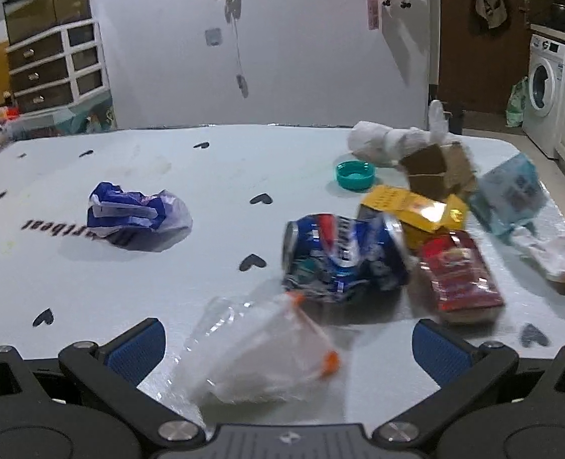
Input: Report the point-to-point distance between the surface at 289,122 and the crushed can at pixel 339,257. Answer in centimetres.
Output: 99.4
Input: Report the point-to-point distance between the pale heart-printed table at pixel 38,249 and the surface at 309,74. Answer in centimetres.
Output: 94.8
Input: Report the point-to-point distance between the surface at 494,181 and the surface at 295,187. Answer in centimetres.
Output: 24.4
